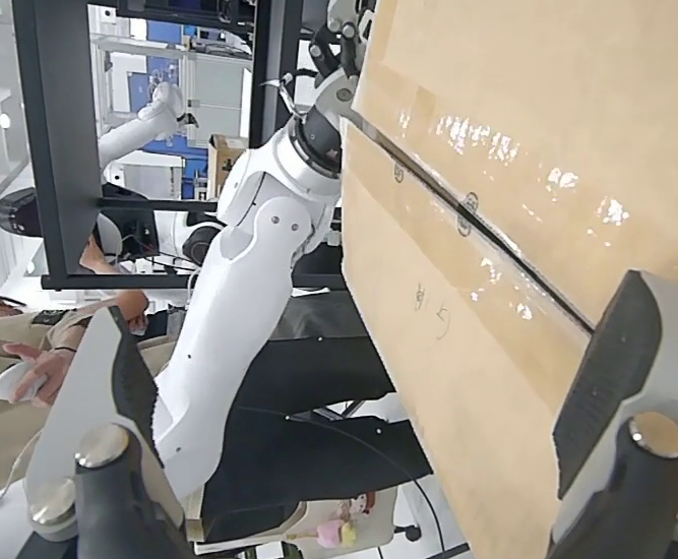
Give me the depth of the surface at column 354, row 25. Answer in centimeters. 34.5
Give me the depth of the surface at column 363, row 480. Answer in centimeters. 94.2
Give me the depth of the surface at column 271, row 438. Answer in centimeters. 89.3
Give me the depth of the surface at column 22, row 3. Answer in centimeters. 60.6
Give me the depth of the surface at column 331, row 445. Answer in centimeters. 92.6
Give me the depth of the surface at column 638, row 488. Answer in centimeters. 6.3
